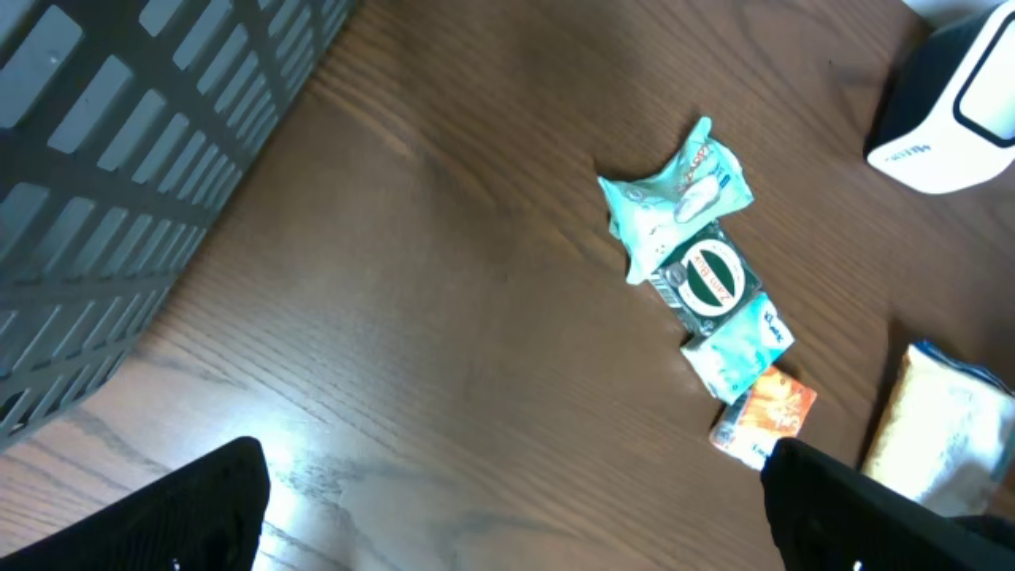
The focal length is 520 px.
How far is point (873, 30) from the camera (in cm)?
44.1
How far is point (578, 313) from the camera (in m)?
0.38
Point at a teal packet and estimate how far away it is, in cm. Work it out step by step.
Pixel: (663, 206)
Edge pixels: (613, 234), (738, 162)
Size in pixels = √((738 − 613)² + (234 − 162)²) = 144 px
Real size ≈ 10.6 cm
Depth = focal length × real size ÷ size in pixels = 520 × 10.6 ÷ 144 = 38.3 cm
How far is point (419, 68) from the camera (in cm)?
35.0
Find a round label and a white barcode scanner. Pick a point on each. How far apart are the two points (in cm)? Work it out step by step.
Round label: pixel (717, 278), depth ≈ 37.7 cm
White barcode scanner: pixel (942, 141), depth ≈ 38.9 cm
Gap in the image plane ≈ 20.7 cm
Depth gap = 38.9 − 37.7 = 1.2 cm
Total distance = √(gap in the image plane² + depth gap²) = √(20.7² + 1.2²) = 20.7 cm
